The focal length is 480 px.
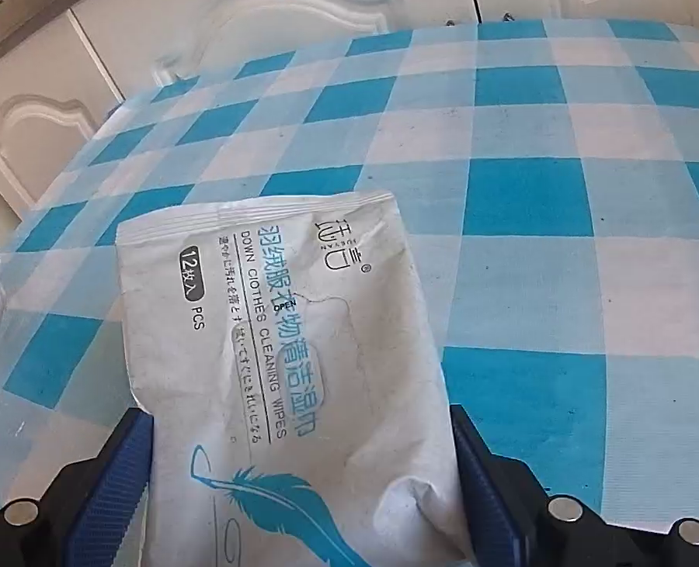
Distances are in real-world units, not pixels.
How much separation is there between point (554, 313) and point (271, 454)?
0.11 metres

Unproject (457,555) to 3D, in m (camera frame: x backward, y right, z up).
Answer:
(-0.089, 0.024, -0.058)

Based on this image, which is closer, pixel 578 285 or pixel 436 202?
pixel 578 285

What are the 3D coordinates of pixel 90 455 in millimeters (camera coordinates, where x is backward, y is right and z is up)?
(-168, -106, -72)

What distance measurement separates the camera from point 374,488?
0.09 m

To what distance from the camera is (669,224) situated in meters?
0.17

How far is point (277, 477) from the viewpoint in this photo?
0.10m

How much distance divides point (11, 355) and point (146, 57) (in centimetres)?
37.4

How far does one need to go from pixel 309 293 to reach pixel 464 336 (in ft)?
0.20

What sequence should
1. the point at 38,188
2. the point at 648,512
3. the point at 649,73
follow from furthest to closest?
the point at 38,188 > the point at 649,73 > the point at 648,512

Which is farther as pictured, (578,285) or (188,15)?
(188,15)

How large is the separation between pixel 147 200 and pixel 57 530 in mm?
268

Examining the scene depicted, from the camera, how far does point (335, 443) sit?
0.333 feet

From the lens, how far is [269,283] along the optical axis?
13.3 cm

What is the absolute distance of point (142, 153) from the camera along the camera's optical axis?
1.172ft

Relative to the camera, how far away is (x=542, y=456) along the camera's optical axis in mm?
127

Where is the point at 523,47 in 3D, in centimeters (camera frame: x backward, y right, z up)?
(-30.6, 13.2, 17.2)

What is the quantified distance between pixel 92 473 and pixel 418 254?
14.9 cm

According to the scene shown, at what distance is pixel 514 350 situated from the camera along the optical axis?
0.503 feet

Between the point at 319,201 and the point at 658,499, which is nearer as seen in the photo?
the point at 658,499

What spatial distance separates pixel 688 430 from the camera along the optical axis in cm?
11.5

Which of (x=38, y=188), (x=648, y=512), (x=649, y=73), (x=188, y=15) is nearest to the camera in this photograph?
(x=648, y=512)

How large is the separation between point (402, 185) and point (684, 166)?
145 millimetres
